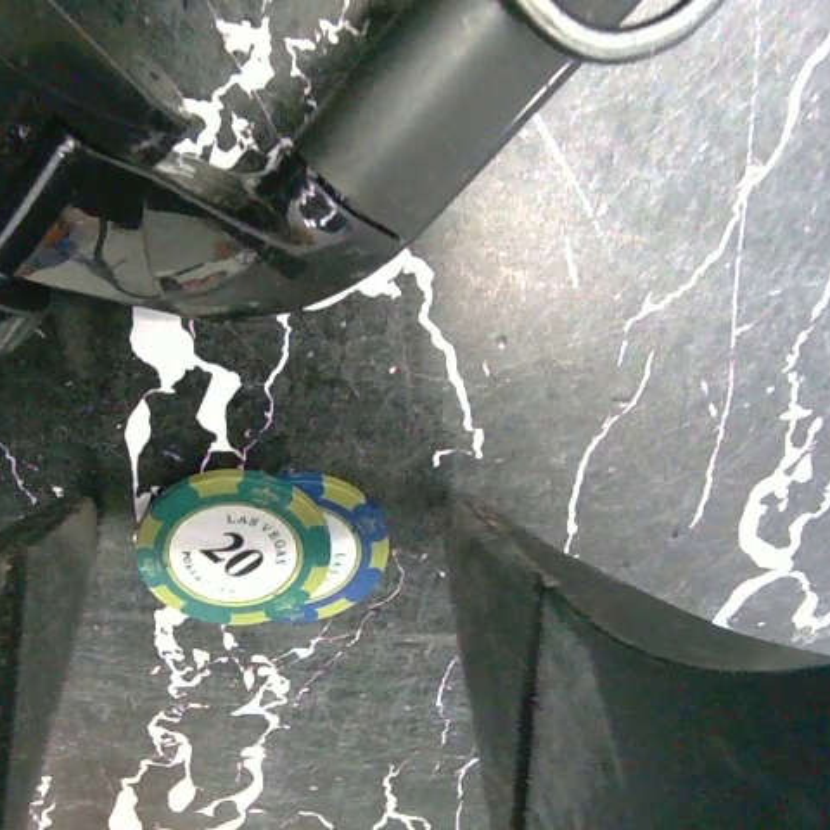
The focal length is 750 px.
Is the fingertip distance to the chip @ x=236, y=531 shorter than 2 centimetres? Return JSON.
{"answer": true}

